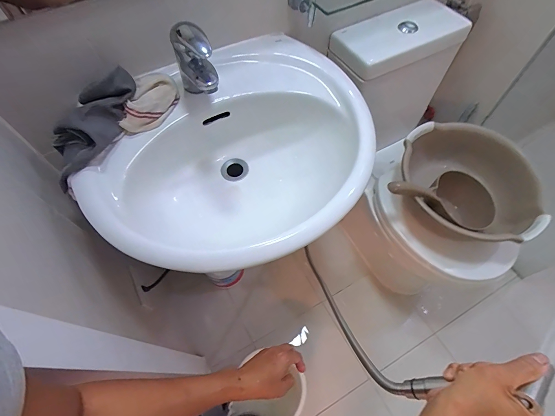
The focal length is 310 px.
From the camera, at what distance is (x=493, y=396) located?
0.914 ft

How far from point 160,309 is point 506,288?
134.0cm

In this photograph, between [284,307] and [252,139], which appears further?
[284,307]

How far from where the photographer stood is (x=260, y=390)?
0.438m

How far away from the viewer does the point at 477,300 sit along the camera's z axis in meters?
1.189

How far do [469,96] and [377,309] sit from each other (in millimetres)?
863

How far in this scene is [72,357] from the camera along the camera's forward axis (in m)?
0.392

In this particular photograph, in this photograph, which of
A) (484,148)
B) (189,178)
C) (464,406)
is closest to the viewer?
(464,406)

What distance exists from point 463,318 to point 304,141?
1.005m

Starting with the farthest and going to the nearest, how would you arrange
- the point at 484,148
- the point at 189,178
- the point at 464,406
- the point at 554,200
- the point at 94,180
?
1. the point at 554,200
2. the point at 484,148
3. the point at 189,178
4. the point at 94,180
5. the point at 464,406

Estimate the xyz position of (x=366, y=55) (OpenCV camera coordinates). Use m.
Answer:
(0.218, -0.372, 0.756)

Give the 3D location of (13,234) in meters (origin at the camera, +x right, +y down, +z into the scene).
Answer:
(-0.479, 0.049, 0.561)

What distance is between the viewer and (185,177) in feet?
2.217

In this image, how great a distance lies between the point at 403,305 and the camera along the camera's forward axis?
1253 mm

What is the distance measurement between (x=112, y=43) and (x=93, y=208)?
1.281ft

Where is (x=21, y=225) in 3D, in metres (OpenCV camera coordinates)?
(-0.468, 0.032, 0.565)

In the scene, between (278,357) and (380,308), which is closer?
(278,357)

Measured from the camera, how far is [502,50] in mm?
928

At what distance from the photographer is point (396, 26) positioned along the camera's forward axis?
76.3 cm

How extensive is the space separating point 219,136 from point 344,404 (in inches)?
37.98

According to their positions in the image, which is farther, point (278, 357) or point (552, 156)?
point (552, 156)

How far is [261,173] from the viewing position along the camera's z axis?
713mm

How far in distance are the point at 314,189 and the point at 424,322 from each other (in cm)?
88.8
